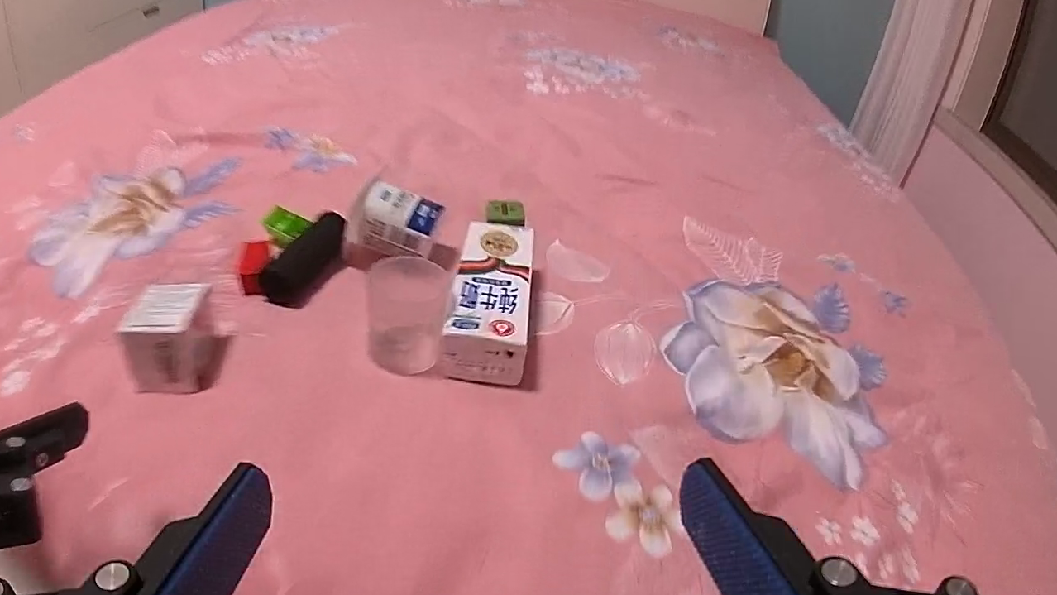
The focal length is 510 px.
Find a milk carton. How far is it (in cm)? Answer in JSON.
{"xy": [487, 326], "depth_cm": 28.8}
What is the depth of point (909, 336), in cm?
37.4
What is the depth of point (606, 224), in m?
0.437
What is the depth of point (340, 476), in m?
0.232
